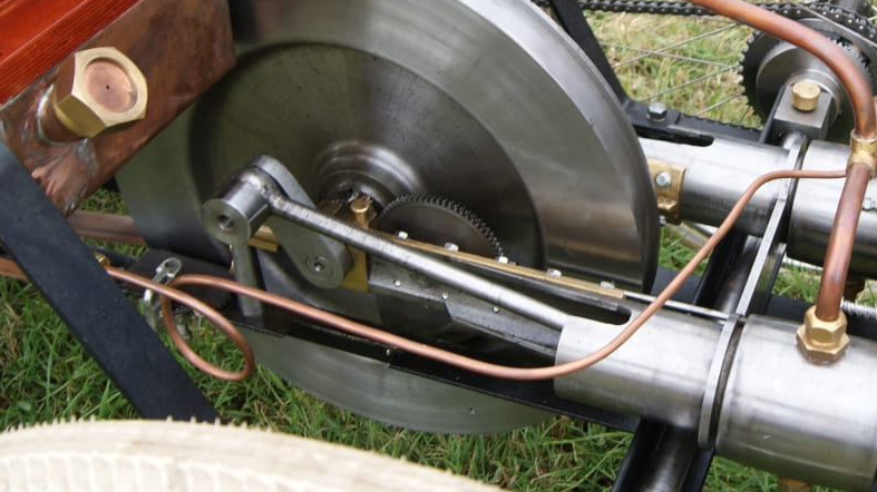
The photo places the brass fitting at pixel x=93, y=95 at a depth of one hundred seven centimetres.
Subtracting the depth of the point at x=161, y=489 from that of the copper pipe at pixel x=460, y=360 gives twenty-five centimetres.
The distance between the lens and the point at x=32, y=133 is one hundred nine centimetres.
